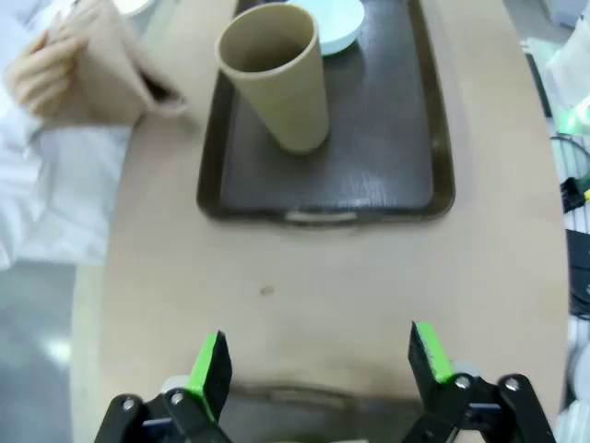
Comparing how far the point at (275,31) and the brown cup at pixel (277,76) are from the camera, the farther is the point at (275,31).
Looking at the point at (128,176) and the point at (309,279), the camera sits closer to the point at (309,279).
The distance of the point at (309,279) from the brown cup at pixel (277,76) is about 21.0 centimetres.
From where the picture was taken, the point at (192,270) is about 38.6 centimetres away.
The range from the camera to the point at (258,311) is 35.9 centimetres.
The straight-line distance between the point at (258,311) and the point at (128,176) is 27.0 centimetres.
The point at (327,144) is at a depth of 38.6 centimetres.
